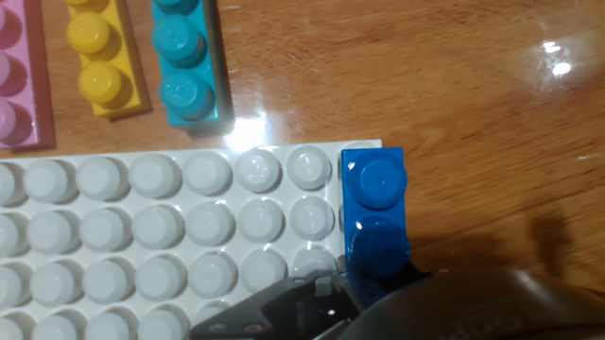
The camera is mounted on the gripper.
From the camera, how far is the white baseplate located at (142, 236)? about 26.2 cm
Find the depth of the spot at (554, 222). about 29.1 cm
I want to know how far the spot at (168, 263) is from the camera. about 26.2 cm
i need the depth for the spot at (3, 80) about 26.3 cm
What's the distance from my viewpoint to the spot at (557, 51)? about 29.5 cm
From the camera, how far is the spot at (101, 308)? about 26.8 cm
